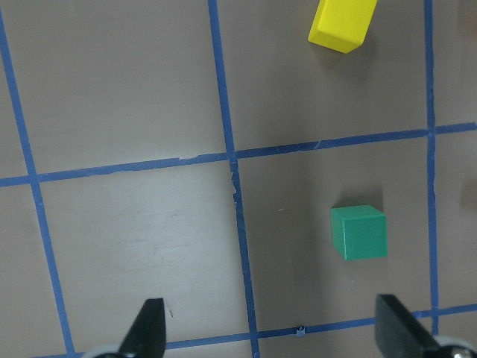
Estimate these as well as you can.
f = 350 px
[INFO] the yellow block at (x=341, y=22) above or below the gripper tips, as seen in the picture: Above
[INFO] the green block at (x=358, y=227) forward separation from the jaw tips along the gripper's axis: 8.8 inches
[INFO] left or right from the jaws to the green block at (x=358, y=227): Right
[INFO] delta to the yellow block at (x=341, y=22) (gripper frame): Right by 3.5 inches, up by 7.6 inches, forward by 8.3 inches
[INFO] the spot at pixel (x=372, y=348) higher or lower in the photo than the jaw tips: Lower
